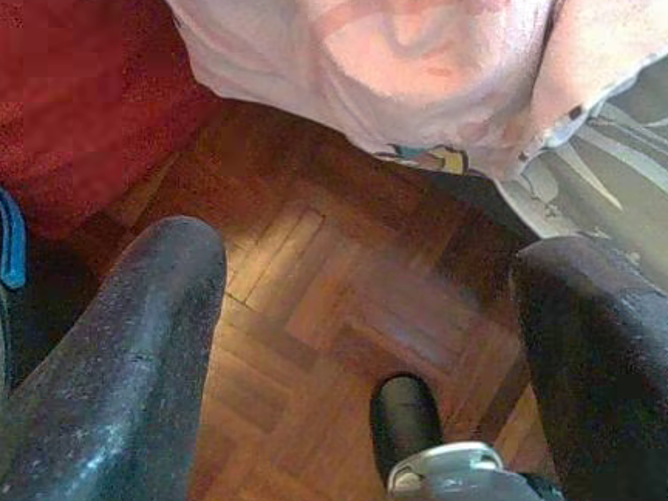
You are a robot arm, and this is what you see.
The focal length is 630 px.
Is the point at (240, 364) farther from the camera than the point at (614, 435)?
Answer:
yes
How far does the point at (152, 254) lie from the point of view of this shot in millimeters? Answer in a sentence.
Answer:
The point at (152, 254) sits about 86mm away.
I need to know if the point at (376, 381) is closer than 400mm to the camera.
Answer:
no
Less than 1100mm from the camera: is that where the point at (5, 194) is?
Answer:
yes
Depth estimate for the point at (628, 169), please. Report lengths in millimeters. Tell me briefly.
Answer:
About 343mm.
